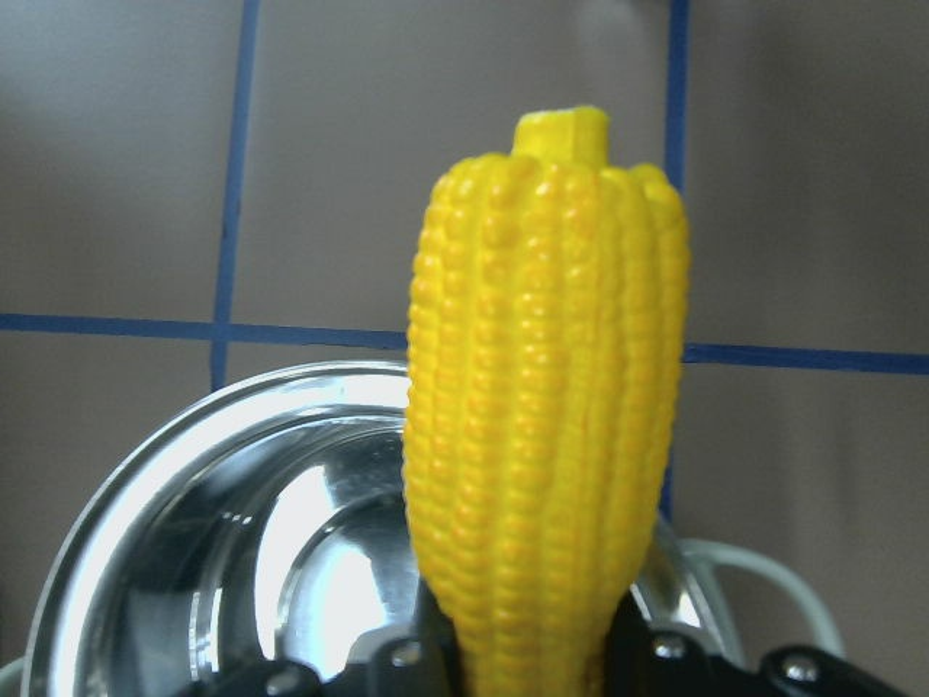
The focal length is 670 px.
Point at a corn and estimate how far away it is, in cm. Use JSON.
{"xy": [549, 286], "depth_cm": 11.1}
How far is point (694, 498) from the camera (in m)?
0.338
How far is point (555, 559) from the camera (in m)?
0.118
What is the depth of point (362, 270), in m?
0.372
